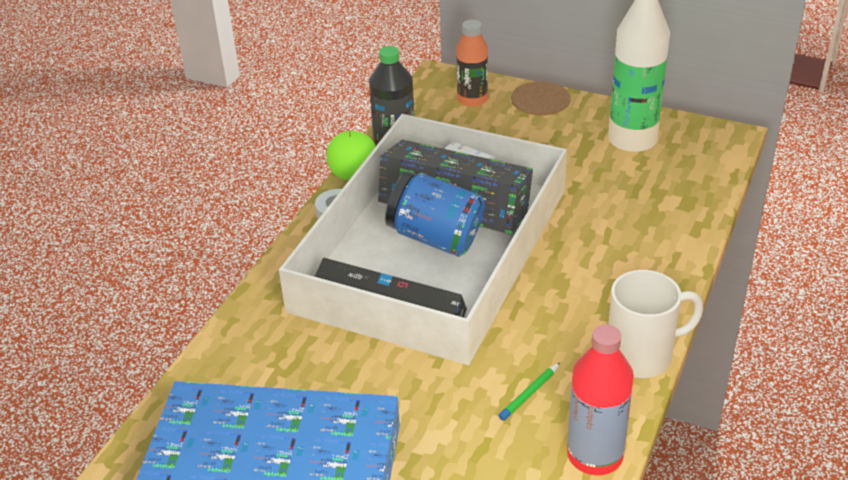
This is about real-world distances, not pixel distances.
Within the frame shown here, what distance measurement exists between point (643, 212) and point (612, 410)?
0.491 m

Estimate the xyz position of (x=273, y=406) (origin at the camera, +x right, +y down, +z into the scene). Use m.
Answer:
(-0.172, 0.191, 1.288)

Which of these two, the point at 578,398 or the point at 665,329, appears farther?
the point at 665,329

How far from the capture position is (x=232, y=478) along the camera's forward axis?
3.972ft

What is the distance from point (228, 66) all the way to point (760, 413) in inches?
74.80

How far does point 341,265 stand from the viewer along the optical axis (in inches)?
57.70

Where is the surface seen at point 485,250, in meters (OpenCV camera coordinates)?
(0.085, 0.015, 1.559)

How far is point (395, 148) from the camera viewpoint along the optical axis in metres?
1.615

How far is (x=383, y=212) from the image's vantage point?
1.632m

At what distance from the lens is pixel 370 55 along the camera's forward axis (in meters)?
3.579

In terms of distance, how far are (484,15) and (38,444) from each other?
1315mm

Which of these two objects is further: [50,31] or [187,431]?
[50,31]

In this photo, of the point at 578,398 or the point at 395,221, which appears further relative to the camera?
the point at 395,221

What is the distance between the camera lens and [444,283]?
1.510 metres

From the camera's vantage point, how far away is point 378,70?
5.523 feet

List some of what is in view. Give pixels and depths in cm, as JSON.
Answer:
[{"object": "jar", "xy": [434, 212], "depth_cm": 145.8}, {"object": "bottle", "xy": [472, 65], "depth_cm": 179.2}]

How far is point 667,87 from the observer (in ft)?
6.253

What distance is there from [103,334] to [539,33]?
1.318 metres
